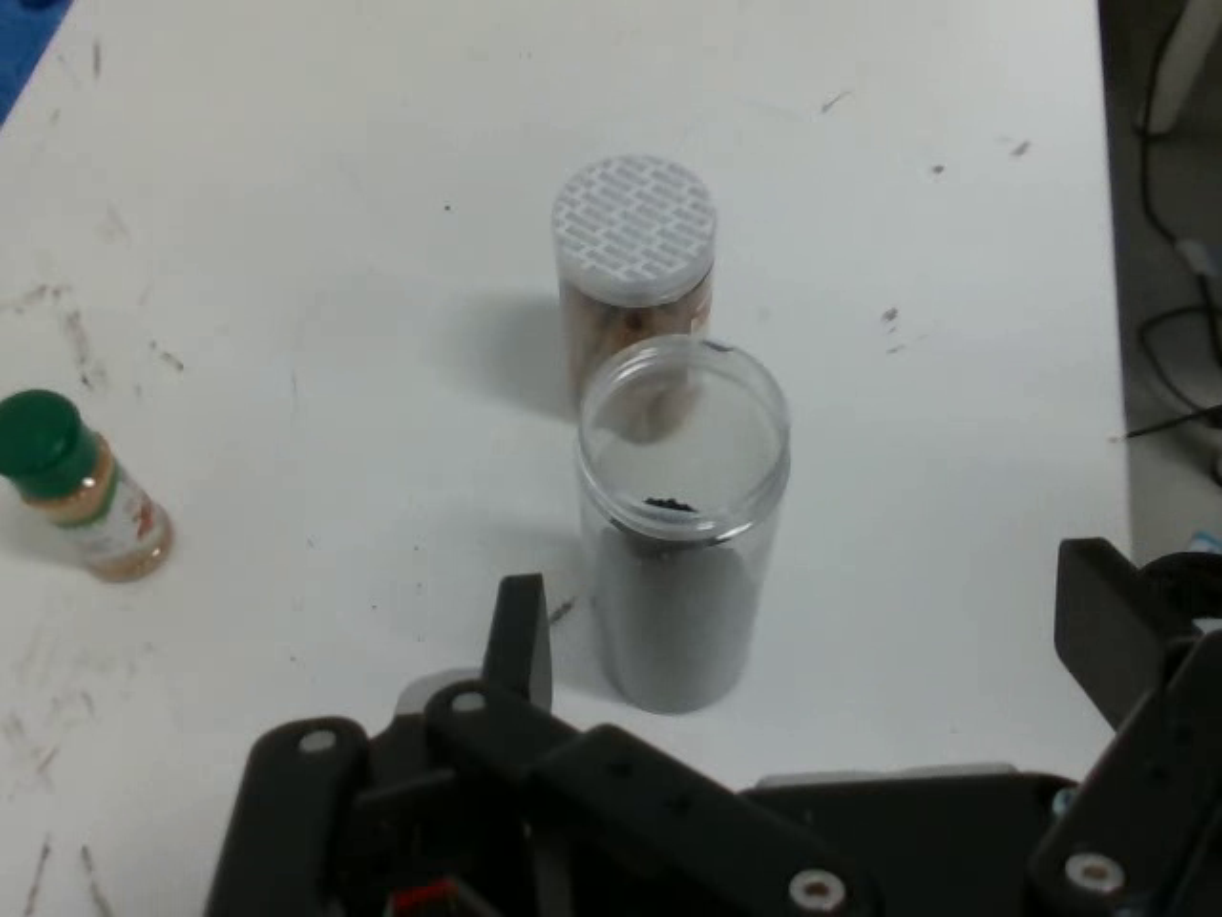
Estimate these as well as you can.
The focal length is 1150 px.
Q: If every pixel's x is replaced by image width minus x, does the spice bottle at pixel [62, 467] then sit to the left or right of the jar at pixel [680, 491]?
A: right
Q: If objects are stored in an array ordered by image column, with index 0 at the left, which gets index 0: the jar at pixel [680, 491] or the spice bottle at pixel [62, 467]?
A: the spice bottle
